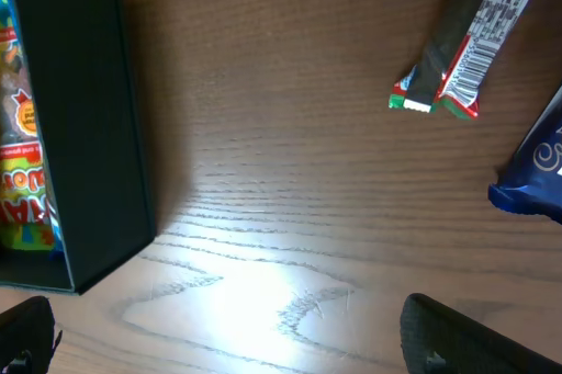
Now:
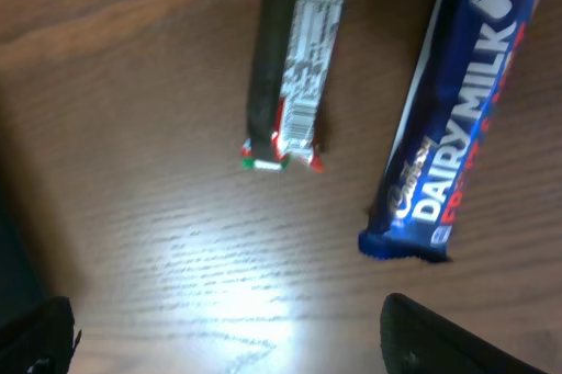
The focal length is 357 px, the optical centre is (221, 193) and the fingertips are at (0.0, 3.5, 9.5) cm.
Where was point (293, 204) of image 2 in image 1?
[424, 151]
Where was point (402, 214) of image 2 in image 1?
[546, 171]
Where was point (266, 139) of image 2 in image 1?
[433, 76]
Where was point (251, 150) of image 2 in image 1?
[407, 88]
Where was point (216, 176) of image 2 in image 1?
[356, 111]
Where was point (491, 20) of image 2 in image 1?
out of view
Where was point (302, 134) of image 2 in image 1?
[473, 75]
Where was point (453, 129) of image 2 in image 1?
out of view
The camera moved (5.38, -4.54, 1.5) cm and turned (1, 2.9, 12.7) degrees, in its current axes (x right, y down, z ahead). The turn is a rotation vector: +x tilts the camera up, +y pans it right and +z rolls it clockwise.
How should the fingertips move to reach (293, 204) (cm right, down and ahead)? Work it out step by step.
In image 1: (424, 151)
Lens distortion: small
Without the rotation = (424, 151) rotated by (-1, -2.9, -12.7) degrees = (387, 118)
Parallax in x = 387 - 293 = 94 px
Pixels from centre = 387 - 221 = 166 px
Depth = (focal length × move right - pixels from centre × move ahead) / parallax = (357 × 5.38 - 166 × 1.5) / 94 = (1920.66 - 249) / 94 = 1671.66 / 94 = 17.8 cm
Right of the camera = (x - centre x) × depth / focal length = (293 - 221) × 17.8 / 357 = 3.6 cm
Down from the camera = (y - centre y) × depth / focal length = (204 - 193) × 17.8 / 357 = 0.5 cm
Offset = (right, down, depth) - fingertips = (3.6, 0.5, 17.8) - (0.0, 3.5, 9.5) = (3.6, -3.0, 8.3) cm
Between the fingers? no
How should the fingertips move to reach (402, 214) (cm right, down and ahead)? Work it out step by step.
In image 1: (546, 171)
Lens distortion: small
Without the rotation = (546, 171) rotated by (-1, -2.9, -12.7) degrees = (502, 112)
Parallax in y = 112 - 214 = -102 px
Pixels from centre = 112 - 193 = -81 px
Depth = (focal length × move down - pixels from centre × move ahead) / parallax = (357 × (-4.54) - (-81) × 1.5) / (-102) = (-1620.78 - (-121.5)) / (-102) = -1499.28 / (-102) = 14.7 cm
Right of the camera = (x - centre x) × depth / focal length = (402 - 221) × 14.7 / 357 = 7.5 cm
Down from the camera = (y - centre y) × depth / focal length = (214 - 193) × 14.7 / 357 = 0.9 cm
Offset = (right, down, depth) - fingertips = (7.5, 0.9, 14.7) - (0.0, 3.5, 9.5) = (7.5, -2.6, 5.2) cm
Between the fingers? no
